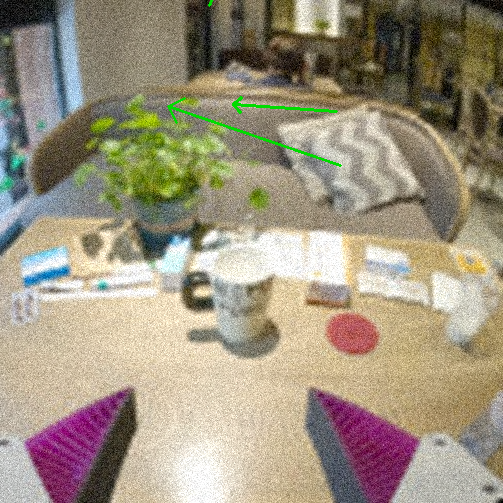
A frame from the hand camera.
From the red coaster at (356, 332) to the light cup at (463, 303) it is 19.6 centimetres.
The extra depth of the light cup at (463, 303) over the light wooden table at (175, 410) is 8.4 centimetres.
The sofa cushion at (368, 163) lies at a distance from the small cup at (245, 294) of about 108.4 centimetres.
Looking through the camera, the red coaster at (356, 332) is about 57.4 centimetres away.
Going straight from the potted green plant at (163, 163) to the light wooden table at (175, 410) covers 42.3 centimetres.
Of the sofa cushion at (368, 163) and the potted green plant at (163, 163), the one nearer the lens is the potted green plant.
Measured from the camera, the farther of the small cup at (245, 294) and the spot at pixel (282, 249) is the spot at pixel (282, 249).
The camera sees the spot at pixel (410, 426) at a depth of 42.6 centimetres.
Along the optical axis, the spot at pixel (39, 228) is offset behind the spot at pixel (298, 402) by 32.7 centimetres.
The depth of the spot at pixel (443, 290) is 66.6 centimetres.
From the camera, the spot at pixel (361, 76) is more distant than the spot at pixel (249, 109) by 333.6 centimetres.
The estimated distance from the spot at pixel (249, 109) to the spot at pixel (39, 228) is 109.3 centimetres.
